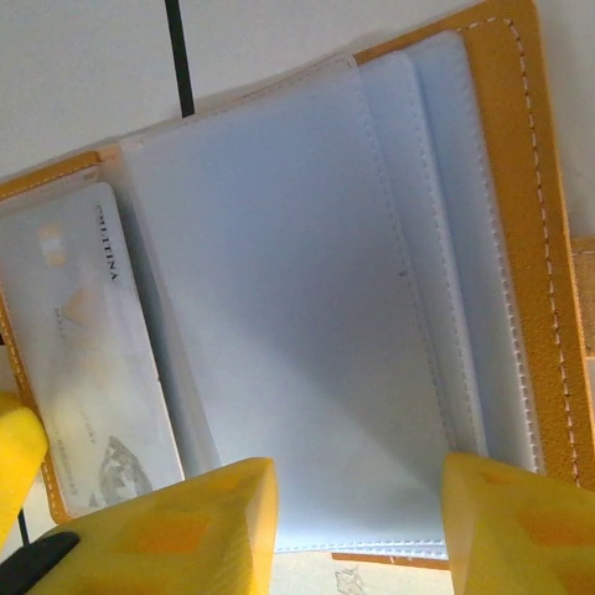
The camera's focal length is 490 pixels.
Lining my fingers up with the pale VIP card at (x=56, y=247) takes a sideways move of 0.079 metres to the left.
From the hand camera's perspective, the pale VIP card at (x=56, y=247) is offset from the gripper centerline by 0.028 metres up.
From where the picture was taken, the pale VIP card at (x=56, y=247) is about 0.128 metres away.
